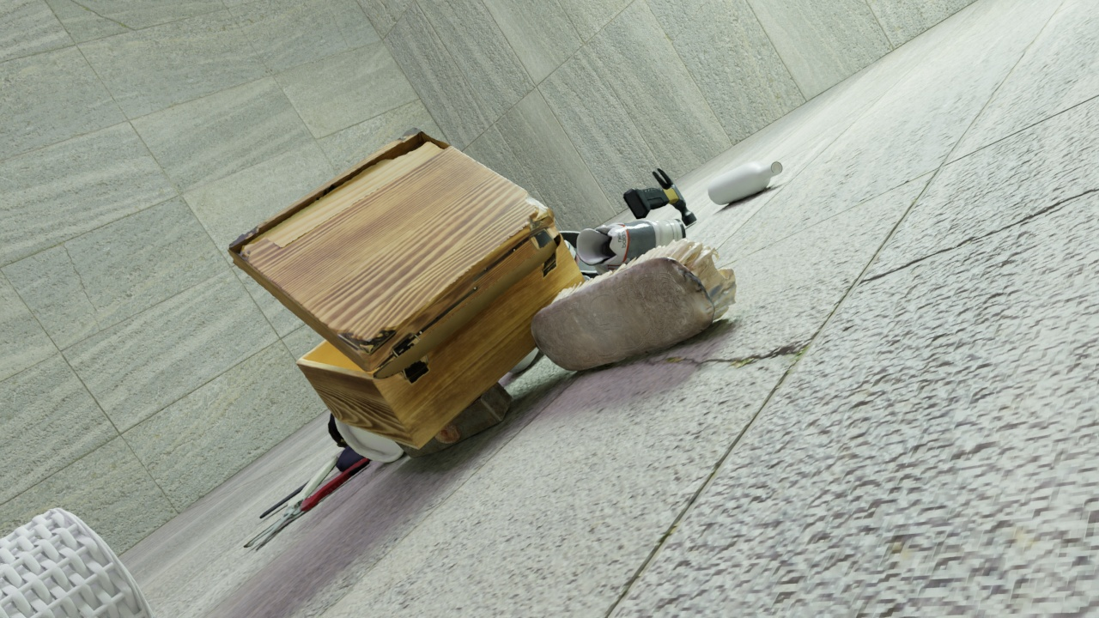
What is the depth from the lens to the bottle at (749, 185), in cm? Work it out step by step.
Edge pixels: (708, 195), (782, 165)
Actual span across the view: about 13.4 cm
Span in the image = sqrt((782 - 708)^2 + (195 - 165)^2) = 80 px
Focal length: about 790 px
Distance from the camera = focal length * actual span / span in the image = 790 * 13.4 / 80 = 132.3 cm
